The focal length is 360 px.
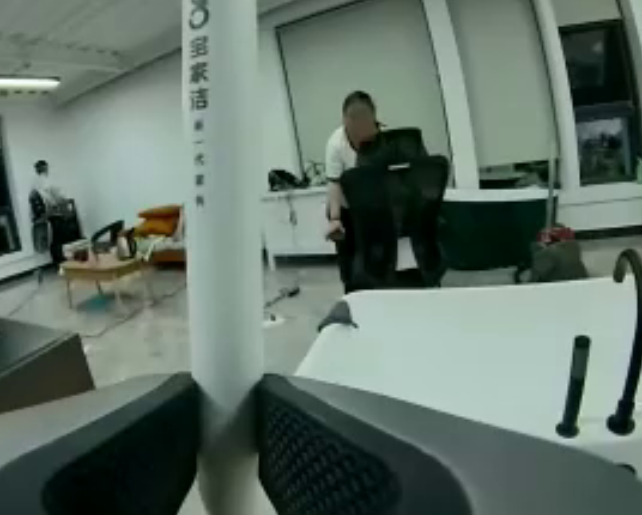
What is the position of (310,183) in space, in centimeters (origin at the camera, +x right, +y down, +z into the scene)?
(-9.2, -71.6, 349.1)

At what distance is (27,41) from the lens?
2.43 m

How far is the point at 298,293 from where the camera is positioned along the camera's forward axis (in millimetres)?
2930

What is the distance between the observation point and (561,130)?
292.3 centimetres

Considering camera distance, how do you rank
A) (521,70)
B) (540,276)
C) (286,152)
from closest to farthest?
(540,276) → (521,70) → (286,152)

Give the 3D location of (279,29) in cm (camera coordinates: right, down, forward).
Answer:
(-35.3, -239.2, 334.1)

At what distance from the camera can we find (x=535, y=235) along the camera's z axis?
2.65 m

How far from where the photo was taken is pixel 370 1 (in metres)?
3.03

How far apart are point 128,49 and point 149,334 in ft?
11.45

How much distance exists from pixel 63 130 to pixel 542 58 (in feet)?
20.26

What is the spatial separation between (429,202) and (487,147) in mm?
1990

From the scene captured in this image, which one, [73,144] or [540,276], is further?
[73,144]

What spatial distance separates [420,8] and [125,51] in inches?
136.47

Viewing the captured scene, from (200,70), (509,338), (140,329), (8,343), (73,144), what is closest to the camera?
(200,70)

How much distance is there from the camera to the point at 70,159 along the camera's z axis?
179.34 inches

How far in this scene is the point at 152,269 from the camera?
3948 mm

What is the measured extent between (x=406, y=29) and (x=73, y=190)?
5.11m

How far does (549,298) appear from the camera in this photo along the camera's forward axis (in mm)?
1119

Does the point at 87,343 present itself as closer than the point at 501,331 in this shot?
No

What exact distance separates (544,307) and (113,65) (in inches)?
185.71

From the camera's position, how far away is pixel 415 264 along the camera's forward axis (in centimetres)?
176.6

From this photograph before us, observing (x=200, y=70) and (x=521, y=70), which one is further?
(x=521, y=70)

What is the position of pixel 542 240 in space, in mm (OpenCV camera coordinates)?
(1295, -61, 2061)
